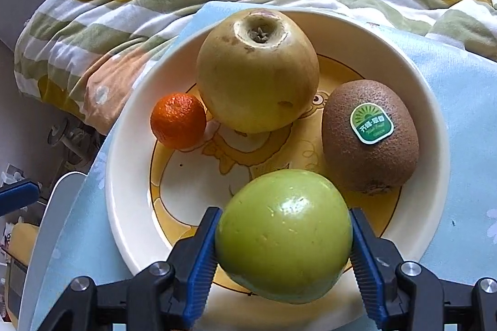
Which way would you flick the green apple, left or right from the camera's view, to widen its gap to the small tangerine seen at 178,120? Right.
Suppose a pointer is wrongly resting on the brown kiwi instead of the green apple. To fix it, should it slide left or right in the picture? Left.
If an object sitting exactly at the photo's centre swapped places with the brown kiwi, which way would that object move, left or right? Right.
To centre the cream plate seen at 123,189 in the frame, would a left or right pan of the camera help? Left.
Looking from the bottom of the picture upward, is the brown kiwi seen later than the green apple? Yes.
